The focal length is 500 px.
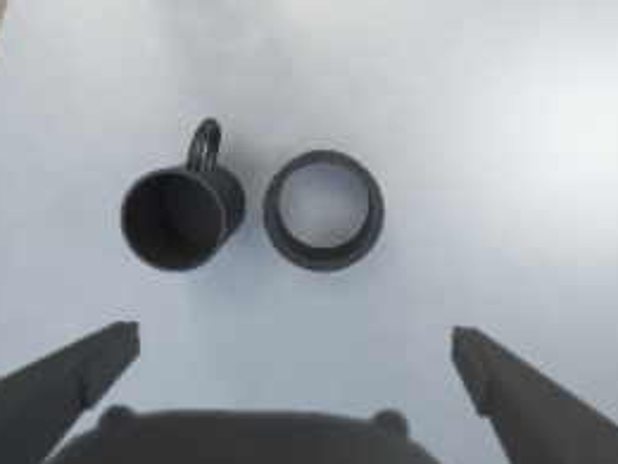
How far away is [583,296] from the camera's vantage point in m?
0.431

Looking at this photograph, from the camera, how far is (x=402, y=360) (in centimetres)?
44.9

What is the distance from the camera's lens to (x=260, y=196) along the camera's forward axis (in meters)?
0.424

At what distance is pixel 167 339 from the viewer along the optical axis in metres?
0.452

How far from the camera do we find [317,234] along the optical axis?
0.429 m
